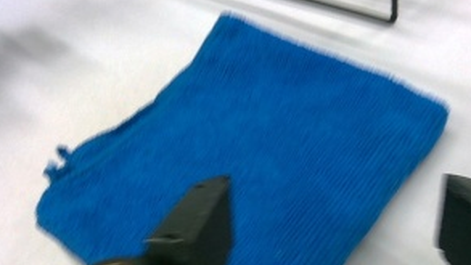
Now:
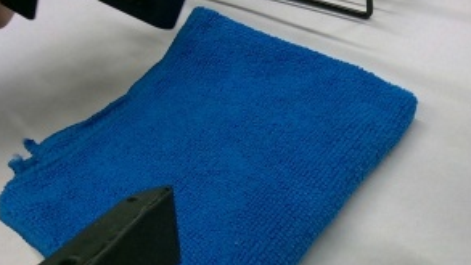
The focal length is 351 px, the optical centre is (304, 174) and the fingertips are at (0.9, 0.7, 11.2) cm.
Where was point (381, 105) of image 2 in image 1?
[413, 116]
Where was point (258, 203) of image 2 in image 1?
[297, 213]
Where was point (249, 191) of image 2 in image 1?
[287, 202]
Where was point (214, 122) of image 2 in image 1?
[245, 131]
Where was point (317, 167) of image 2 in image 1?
[354, 178]
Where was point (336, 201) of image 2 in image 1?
[374, 213]
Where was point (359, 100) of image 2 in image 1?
[391, 110]
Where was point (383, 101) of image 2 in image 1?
[415, 112]
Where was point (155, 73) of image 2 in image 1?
[181, 79]
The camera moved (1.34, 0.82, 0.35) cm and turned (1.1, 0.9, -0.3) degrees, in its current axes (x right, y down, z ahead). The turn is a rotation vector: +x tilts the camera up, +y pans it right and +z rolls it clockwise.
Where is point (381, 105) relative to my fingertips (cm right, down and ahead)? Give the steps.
Same point in image 1: (413, 116)
Lens distortion: small
With the camera's turn undone = (413, 116) rotated by (-1.1, -0.9, 0.3) degrees = (407, 124)
Disparity in x = 407 - 381 = 26 px
Pixels from centre = 407 - 304 = 103 px
Depth = (focal length · move right - pixels from centre · move ahead) / disparity = (351 · 1.34 - 103 · 0.35) / 26 = (470.34 - 36.05) / 26 = 434.29 / 26 = 16.7 cm
Right of the camera = (x - centre x) · depth / focal length = (381 - 304) · 16.7 / 351 = 3.7 cm
Down from the camera = (y - centre y) · depth / focal length = (105 - 174) · 16.7 / 351 = -3.3 cm
From the fingertips = (right, down, depth) - fingertips = (3.7, -3.3, 16.7) - (0.9, 0.7, 11.2) = (2.8, -4.0, 5.5) cm
Is that point where the fingertips would close? no
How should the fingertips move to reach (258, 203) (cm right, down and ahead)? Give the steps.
Same point in image 1: (297, 213)
Lens distortion: small
With the camera's turn undone = (297, 213) rotated by (-1.1, -0.9, 0.3) degrees = (291, 220)
Disparity in x = 291 - 258 = 33 px
Pixels from centre = 291 - 304 = -13 px
Depth = (focal length · move right - pixels from centre · move ahead) / disparity = (351 · 1.34 - (-13) · 0.35) / 33 = (470.34 - (-4.55)) / 33 = 474.89 / 33 = 14.4 cm
Right of the camera = (x - centre x) · depth / focal length = (258 - 304) · 14.4 / 351 = -1.9 cm
Down from the camera = (y - centre y) · depth / focal length = (203 - 174) · 14.4 / 351 = 1.2 cm
From the fingertips = (right, down, depth) - fingertips = (-1.9, 1.2, 14.4) - (0.9, 0.7, 11.2) = (-2.8, 0.5, 3.2) cm
Is that point where the fingertips would close? no
